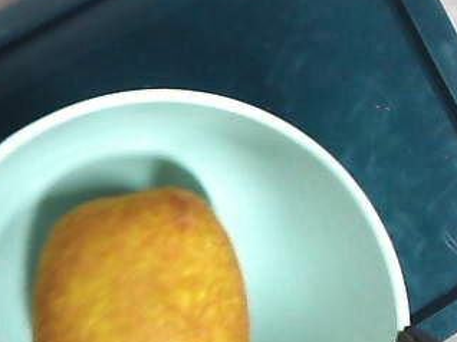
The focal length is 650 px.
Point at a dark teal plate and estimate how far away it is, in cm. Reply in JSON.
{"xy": [263, 35], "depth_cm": 21.7}
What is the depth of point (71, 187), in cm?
19.3
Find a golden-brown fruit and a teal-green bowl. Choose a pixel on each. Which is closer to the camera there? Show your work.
Golden-brown fruit: at (140, 321), depth: about 15.9 cm
Teal-green bowl: at (303, 262), depth: about 18.7 cm
Depths: 15.9 < 18.7
Closer: golden-brown fruit
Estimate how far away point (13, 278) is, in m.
0.189
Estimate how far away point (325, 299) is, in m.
0.184
